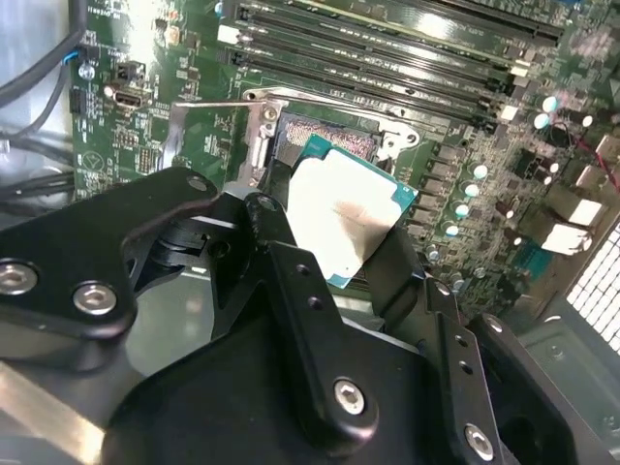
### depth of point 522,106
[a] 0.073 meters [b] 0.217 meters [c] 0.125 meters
b

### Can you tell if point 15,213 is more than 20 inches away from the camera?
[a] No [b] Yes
a

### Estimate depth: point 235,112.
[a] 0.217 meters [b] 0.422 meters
a

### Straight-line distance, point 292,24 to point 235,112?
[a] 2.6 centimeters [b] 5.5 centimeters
b

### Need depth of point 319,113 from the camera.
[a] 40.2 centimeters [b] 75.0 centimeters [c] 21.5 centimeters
c

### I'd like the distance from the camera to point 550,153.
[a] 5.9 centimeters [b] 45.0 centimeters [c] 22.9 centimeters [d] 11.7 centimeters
c

